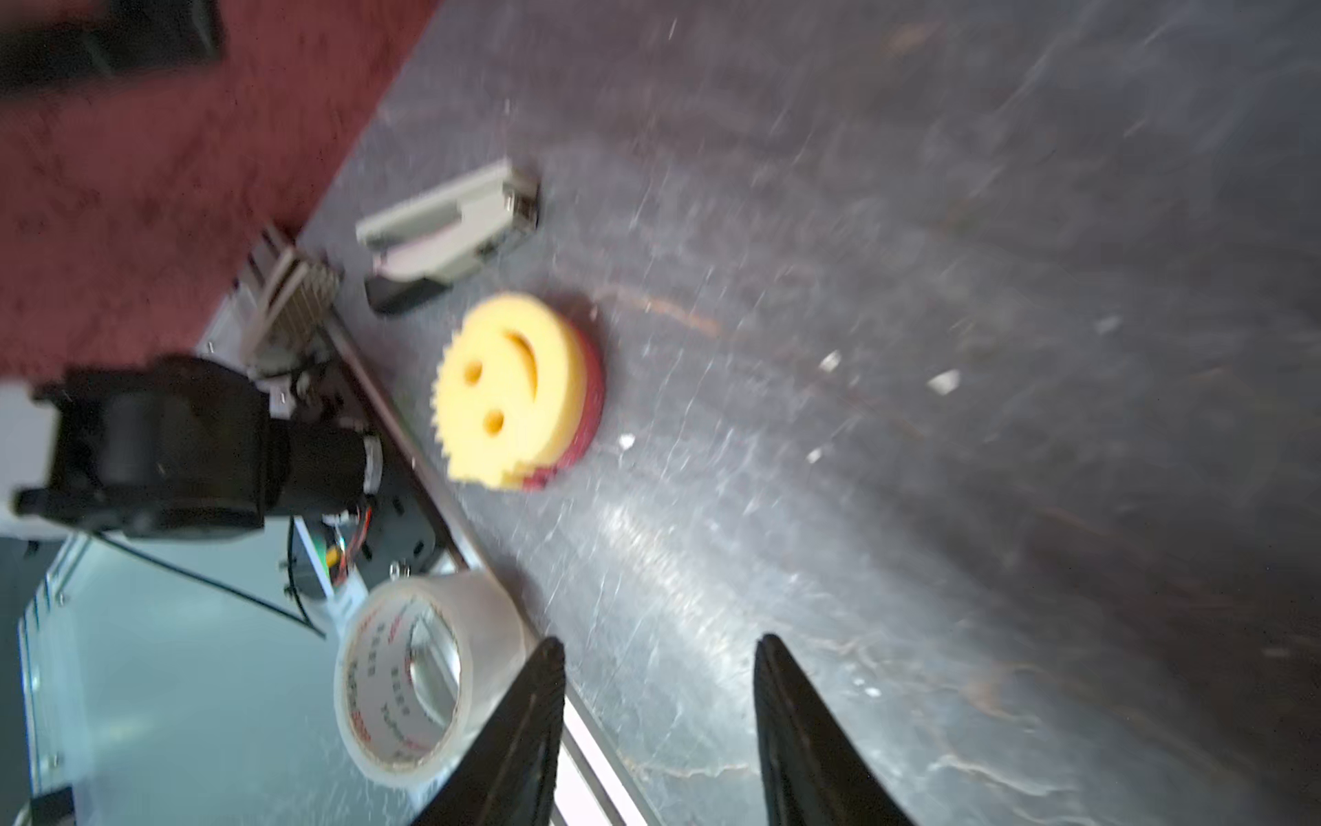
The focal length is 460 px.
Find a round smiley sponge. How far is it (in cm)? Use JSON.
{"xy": [516, 400], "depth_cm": 25.6}
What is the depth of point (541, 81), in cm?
34.7
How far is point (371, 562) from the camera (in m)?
0.323
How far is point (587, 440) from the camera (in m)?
0.271
